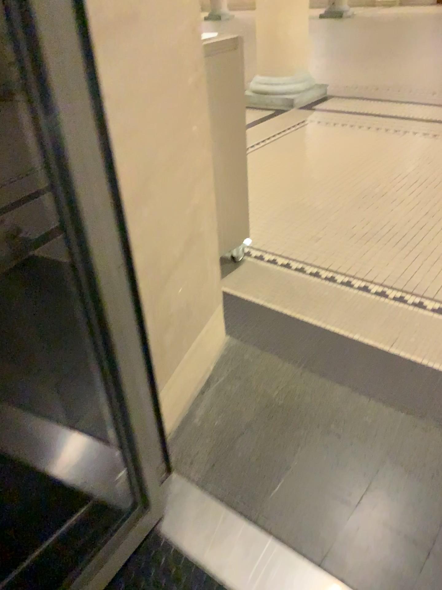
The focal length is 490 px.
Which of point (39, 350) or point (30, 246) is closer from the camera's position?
point (30, 246)

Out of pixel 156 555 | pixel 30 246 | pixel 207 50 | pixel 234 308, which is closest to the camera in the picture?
pixel 30 246

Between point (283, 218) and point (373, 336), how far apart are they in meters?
1.14

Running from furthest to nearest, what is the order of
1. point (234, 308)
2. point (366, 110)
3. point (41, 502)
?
point (366, 110) > point (234, 308) > point (41, 502)

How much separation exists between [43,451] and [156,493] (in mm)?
372

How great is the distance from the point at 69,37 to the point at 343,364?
4.66 ft

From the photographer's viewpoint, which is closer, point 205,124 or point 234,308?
point 205,124

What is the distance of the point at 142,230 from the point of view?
1.23 metres

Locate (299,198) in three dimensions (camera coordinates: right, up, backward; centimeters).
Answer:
(50, 57, -311)

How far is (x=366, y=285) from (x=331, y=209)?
839mm

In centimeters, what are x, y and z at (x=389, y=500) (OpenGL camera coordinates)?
(46, -57, -132)

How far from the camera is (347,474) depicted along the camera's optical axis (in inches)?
55.0

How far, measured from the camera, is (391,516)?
1.28 metres

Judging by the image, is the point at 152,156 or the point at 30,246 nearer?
the point at 30,246

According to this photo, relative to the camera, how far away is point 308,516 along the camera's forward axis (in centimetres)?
130

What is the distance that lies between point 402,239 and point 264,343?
1081 mm

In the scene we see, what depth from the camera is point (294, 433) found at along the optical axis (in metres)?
1.54

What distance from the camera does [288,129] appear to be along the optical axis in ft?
14.5

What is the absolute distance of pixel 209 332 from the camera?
1822mm

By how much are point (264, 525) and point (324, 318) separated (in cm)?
96

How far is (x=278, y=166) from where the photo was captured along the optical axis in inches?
143

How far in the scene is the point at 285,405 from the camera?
5.37 ft

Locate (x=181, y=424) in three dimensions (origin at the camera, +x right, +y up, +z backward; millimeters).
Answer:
(-125, -442, -1601)
